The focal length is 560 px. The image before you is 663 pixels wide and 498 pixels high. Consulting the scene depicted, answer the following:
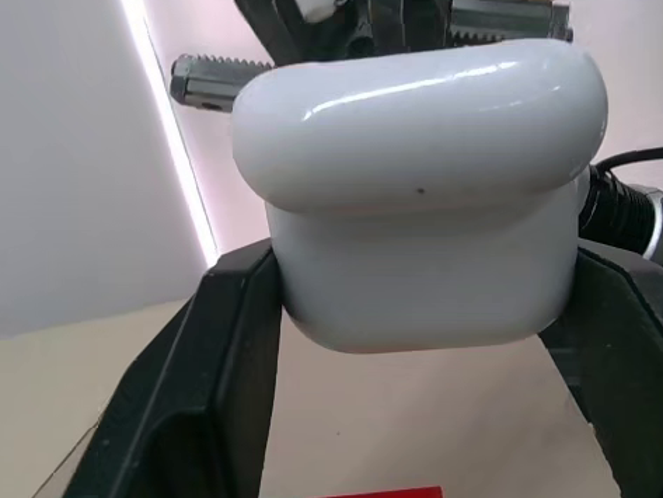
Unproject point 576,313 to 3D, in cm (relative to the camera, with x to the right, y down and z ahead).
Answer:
(4.0, 1.1, 8.8)

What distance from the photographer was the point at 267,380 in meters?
0.087

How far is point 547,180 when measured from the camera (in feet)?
0.227

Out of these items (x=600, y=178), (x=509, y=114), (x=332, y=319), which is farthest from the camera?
(x=600, y=178)

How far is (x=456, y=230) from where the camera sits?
0.271 ft

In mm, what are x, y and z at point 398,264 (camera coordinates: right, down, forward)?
(11, 2, 86)

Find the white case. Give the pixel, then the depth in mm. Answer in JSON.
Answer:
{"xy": [418, 191], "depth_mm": 72}

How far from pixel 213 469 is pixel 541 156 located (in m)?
0.054

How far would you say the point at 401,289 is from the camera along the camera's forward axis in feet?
0.290

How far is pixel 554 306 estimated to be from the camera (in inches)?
3.41

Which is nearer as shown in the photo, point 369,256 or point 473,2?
point 369,256

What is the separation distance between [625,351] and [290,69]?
59 millimetres

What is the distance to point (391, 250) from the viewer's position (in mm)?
85

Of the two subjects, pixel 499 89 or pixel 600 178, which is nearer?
pixel 499 89

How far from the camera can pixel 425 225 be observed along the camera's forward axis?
8.3cm

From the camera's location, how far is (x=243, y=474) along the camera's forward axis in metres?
0.070

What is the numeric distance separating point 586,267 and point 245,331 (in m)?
0.053
